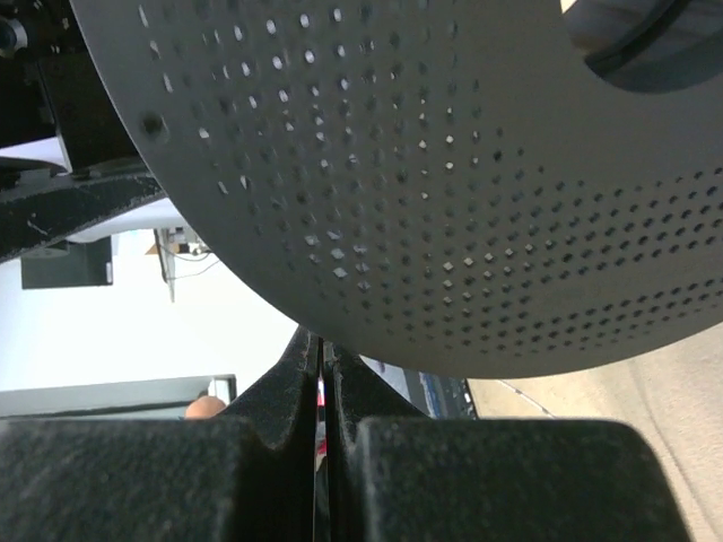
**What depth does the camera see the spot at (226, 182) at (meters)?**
0.081 m.

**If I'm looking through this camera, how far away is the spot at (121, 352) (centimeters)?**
283.9 cm.

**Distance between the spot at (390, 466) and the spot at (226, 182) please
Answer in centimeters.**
6.1 cm.

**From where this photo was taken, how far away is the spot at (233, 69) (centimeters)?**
7.1 cm.

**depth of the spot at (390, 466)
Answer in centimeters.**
3.2 cm.

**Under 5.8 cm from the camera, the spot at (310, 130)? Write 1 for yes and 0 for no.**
0

